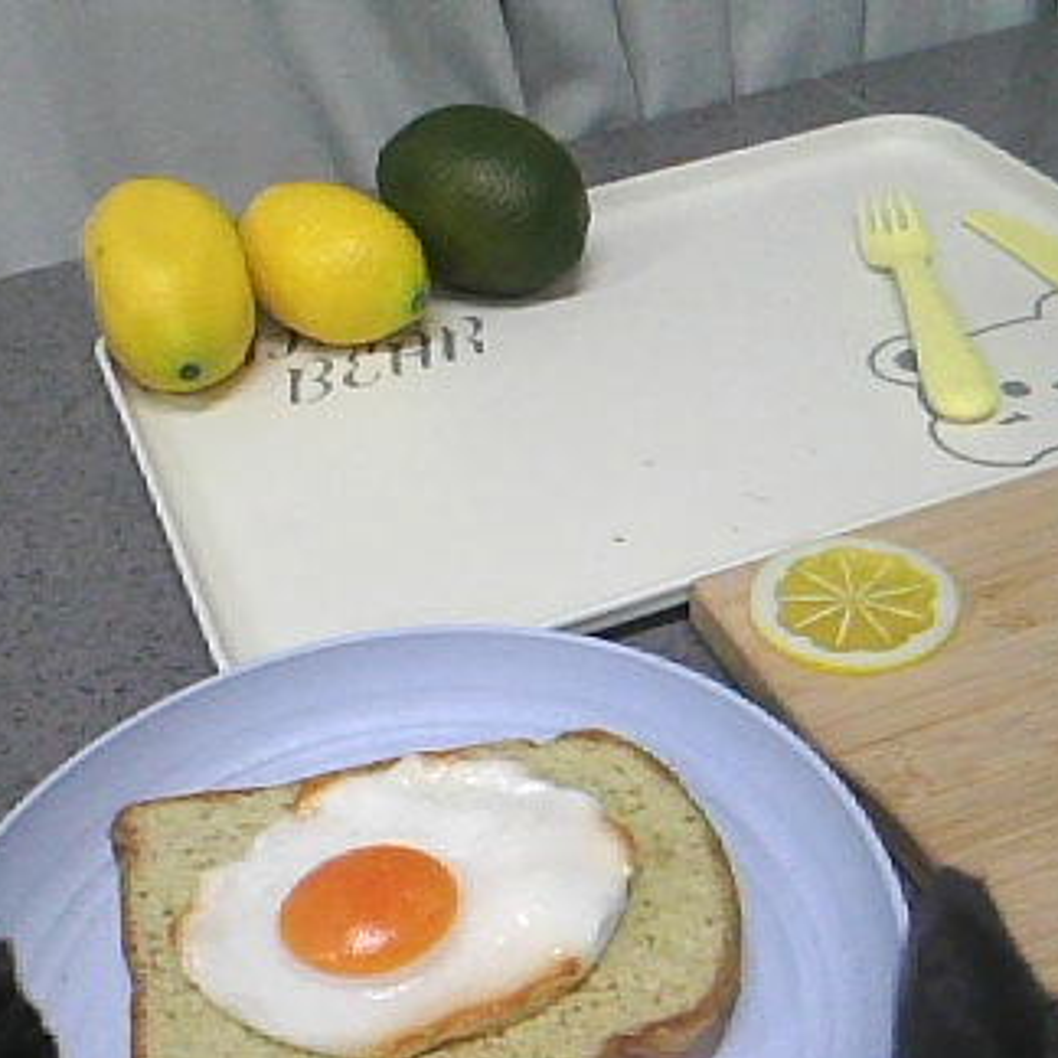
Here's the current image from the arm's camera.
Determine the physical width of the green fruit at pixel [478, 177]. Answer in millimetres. The green fruit at pixel [478, 177] has a width of 63 mm.
